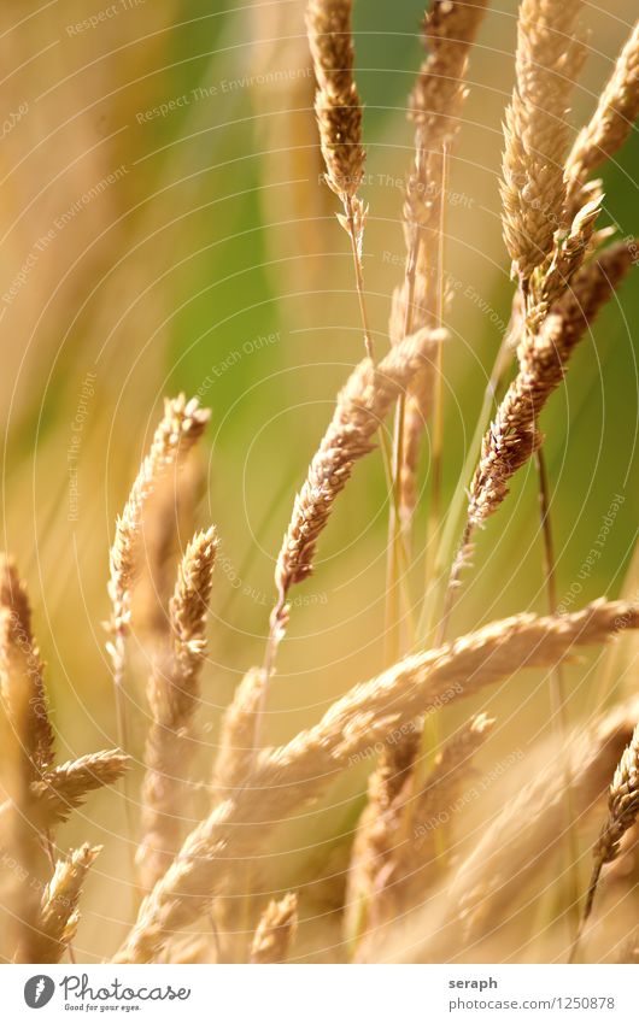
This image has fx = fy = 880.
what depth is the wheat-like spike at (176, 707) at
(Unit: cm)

18.2

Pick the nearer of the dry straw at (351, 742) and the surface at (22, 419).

dry straw at (351, 742)

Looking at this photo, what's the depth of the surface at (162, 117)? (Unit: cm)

22.0

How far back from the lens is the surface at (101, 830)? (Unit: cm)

21.0

